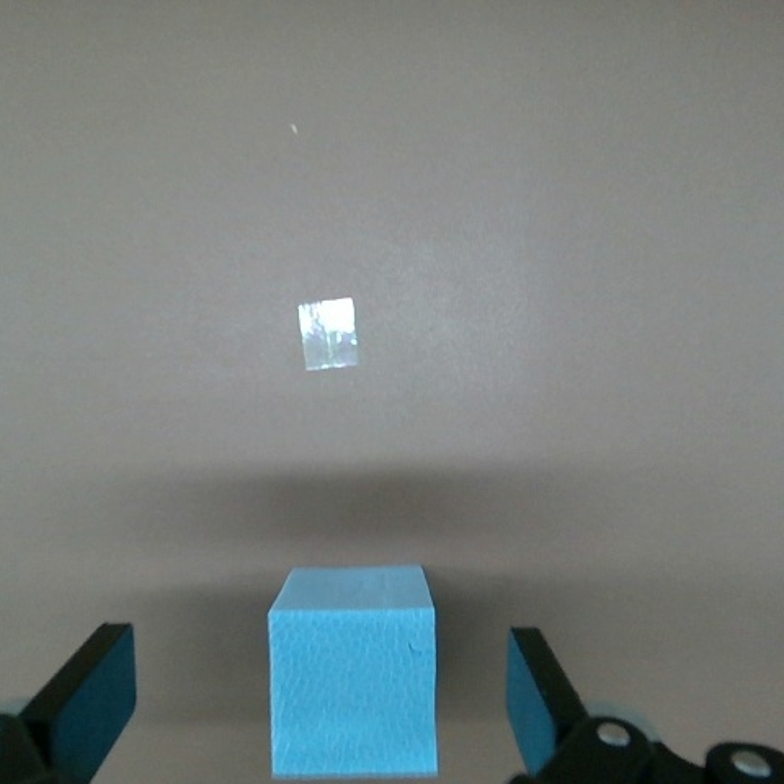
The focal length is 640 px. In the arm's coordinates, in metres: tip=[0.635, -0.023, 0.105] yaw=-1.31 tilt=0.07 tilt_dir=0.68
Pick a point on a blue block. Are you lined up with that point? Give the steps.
Blue block: at (351, 629)
Going straight down, the gripper lands at: (348, 533)
Gap right in the image ≈ 0.005 m
Gap up in the image ≈ -0.017 m
Image right, in the arm's axes = (cos(yaw), sin(yaw)) = (cos(-1.31), sin(-1.31)) = (0.258, -0.966)
Image up, in the arm's axes = (-sin(yaw), cos(yaw)) = (0.966, 0.258)
Move = gap right × image right + gap up × image up = 0.005 × (0.258, -0.966) + (-0.017) × (0.966, 0.258) = (-0.015, -0.009) m
New position = tip + move = (0.635, -0.023) + (-0.015, -0.009) = (0.620, -0.032) m
Length of the move = √((-0.015)² + (-0.009)²) = 0.017 m
Lined up (within 0.02 m)? 0.017 < 0.02, so yes
